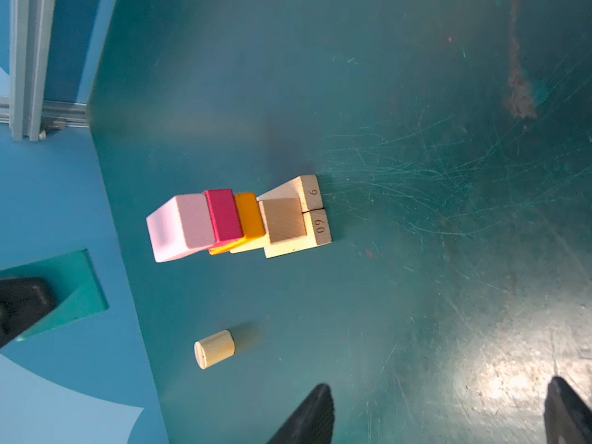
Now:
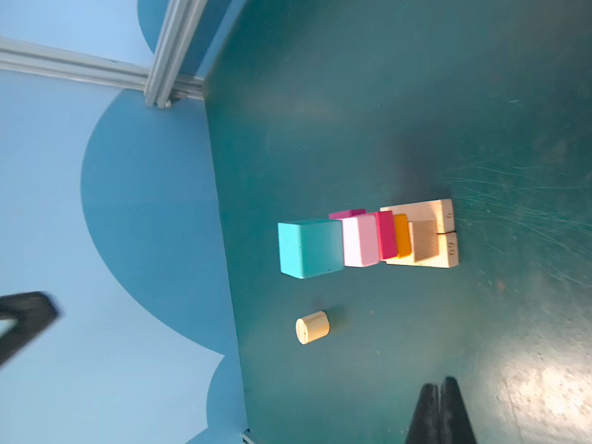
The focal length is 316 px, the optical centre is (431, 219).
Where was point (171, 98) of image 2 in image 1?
[45, 128]
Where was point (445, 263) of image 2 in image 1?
[313, 242]
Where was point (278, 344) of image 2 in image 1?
[193, 381]
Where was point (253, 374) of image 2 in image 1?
[176, 422]
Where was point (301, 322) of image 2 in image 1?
[198, 345]
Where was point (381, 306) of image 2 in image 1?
[276, 308]
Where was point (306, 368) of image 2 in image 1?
[221, 399]
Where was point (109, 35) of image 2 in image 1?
out of view
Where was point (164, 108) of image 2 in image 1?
[38, 141]
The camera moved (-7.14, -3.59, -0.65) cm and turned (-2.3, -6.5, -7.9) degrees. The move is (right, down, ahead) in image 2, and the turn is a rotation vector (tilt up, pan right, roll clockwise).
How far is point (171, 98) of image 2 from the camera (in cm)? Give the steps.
In image 1: (45, 128)
Lens distortion: small, but non-square pixels can throw off triangulation
Estimated depth ≈ 65.9 cm
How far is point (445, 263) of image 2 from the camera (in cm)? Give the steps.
In image 1: (313, 242)
Lens distortion: small
Without the rotation = (313, 242) rotated by (2.3, 6.5, 7.9) degrees = (351, 215)
Parallax in x = 351 - 445 = -94 px
Pixels from centre = 351 - 431 = -80 px
Depth = (focal length × move right - pixels from centre × move ahead) / parallax = (316 × (-7.14) - (-80) × (-0.65)) / (-94) = (-2256.24 - 52) / (-94) = -2308.24 / (-94) = 24.6 cm
